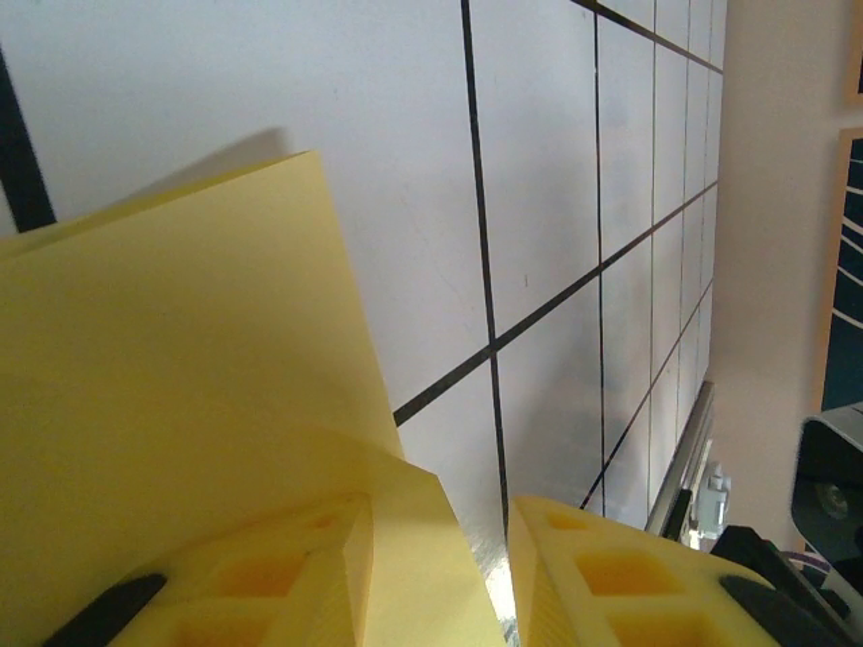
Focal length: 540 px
Q: what's the side-to-side gap from the fingers to the paper at [175, 378]
Answer in millimetres.
A: left 36 mm
Q: Do the fingers need to come up or go down in the wrist cam's view to aim at the paper at [175, 378]?
A: up
